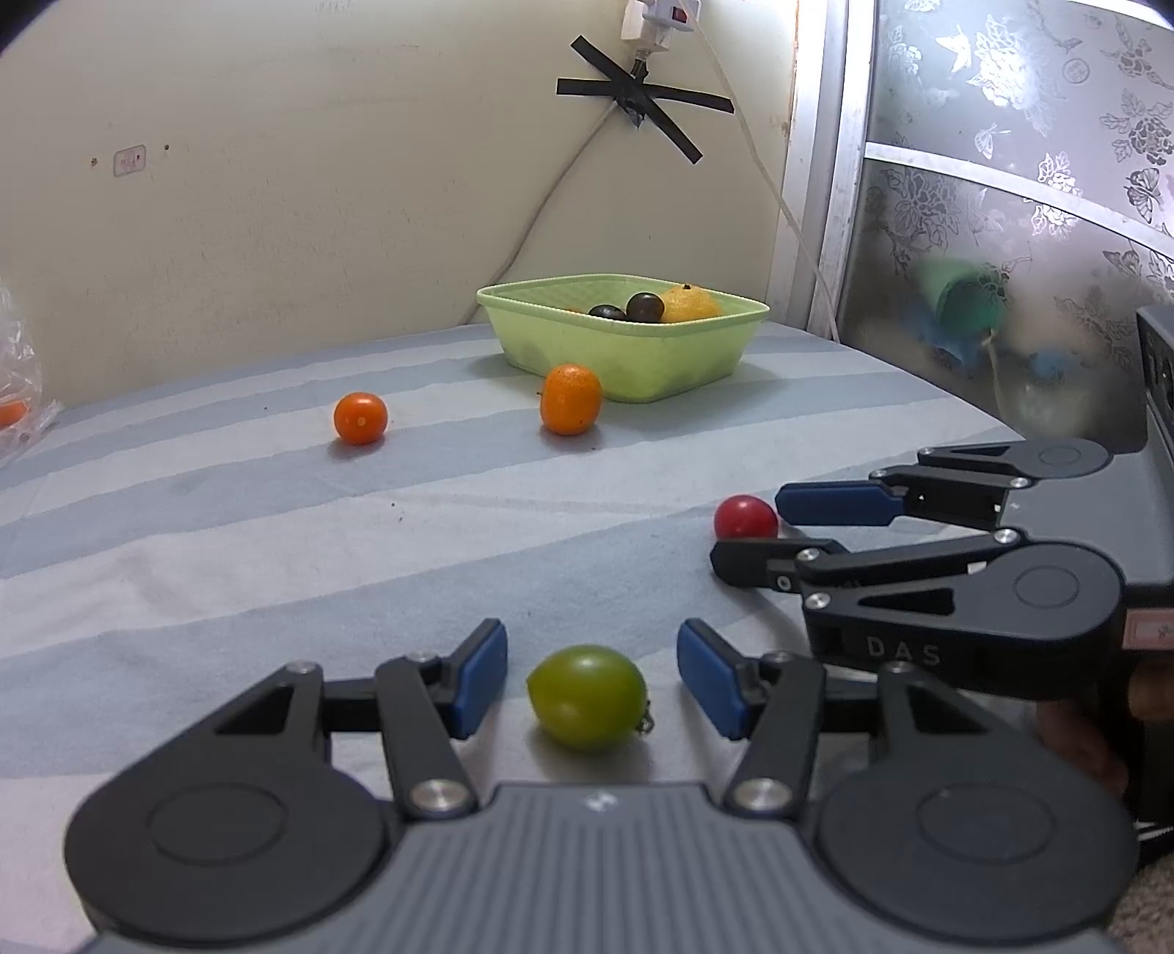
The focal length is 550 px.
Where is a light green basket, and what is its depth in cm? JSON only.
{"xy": [637, 362], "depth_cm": 30.6}
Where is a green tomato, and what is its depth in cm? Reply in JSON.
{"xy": [588, 693], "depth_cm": 12.7}
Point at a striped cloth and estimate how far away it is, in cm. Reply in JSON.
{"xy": [189, 538], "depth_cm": 18.9}
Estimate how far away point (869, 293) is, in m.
0.617
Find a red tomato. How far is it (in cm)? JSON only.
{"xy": [743, 514], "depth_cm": 20.3}
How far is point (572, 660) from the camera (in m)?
0.133
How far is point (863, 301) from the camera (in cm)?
63.1
